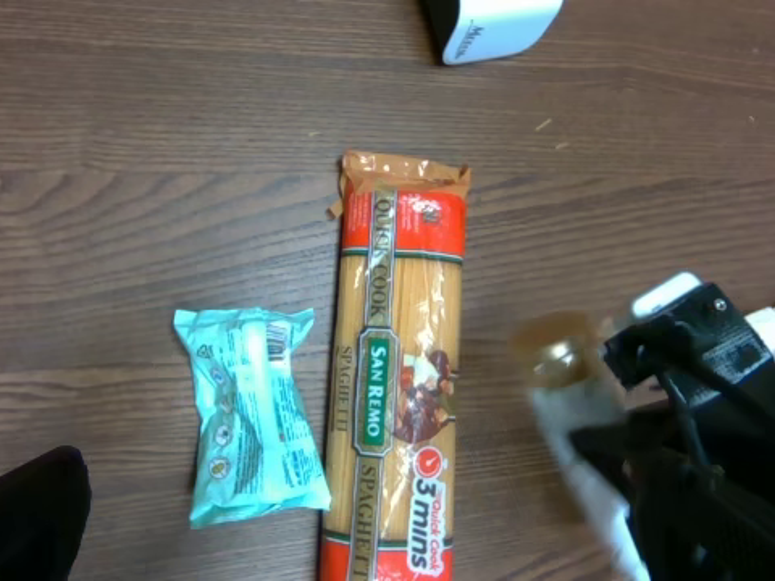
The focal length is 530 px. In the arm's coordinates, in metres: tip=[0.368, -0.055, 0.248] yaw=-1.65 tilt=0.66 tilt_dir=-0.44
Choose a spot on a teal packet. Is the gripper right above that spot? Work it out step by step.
Teal packet: pixel (260, 468)
Going straight down, the gripper lands at: (250, 406)
Gap right in the image ≈ 0.007 m
Gap up in the image ≈ -0.036 m
Image right, in the arm's axes = (cos(yaw), sin(yaw)) = (cos(-1.65), sin(-1.65)) = (-0.079, -0.997)
Image up, in the arm's axes = (-sin(yaw), cos(yaw)) = (0.997, -0.079)
Move = gap right * image right + gap up * image up = 0.007 * (-0.079, -0.997) + (-0.036) * (0.997, -0.079) = (-0.036, -0.004) m
New position = tip + move = (0.368, -0.055) + (-0.036, -0.004) = (0.332, -0.059) m
Length of the move = sqrt((-0.036)^2 + (-0.004)^2) = 0.036 m
Lined up (within 0.02 m)? 0.036 >= 0.02, so no
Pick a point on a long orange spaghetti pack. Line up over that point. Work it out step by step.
Long orange spaghetti pack: pixel (386, 543)
Going straight down, the gripper lands at: (250, 406)
Gap right in the image ≈ 0.082 m
Gap up in the image ≈ -0.080 m
Image right, in the arm's axes = (cos(yaw), sin(yaw)) = (cos(-1.65), sin(-1.65)) = (-0.079, -0.997)
Image up, in the arm's axes = (-sin(yaw), cos(yaw)) = (0.997, -0.079)
Move = gap right * image right + gap up * image up = 0.082 * (-0.079, -0.997) + (-0.080) * (0.997, -0.079) = (-0.086, -0.075) m
New position = tip + move = (0.368, -0.055) + (-0.086, -0.075) = (0.282, -0.130) m
Length of the move = sqrt((-0.086)^2 + (-0.075)^2) = 0.114 m
Lined up already (within 0.02 m)? 0.114 >= 0.02, so no
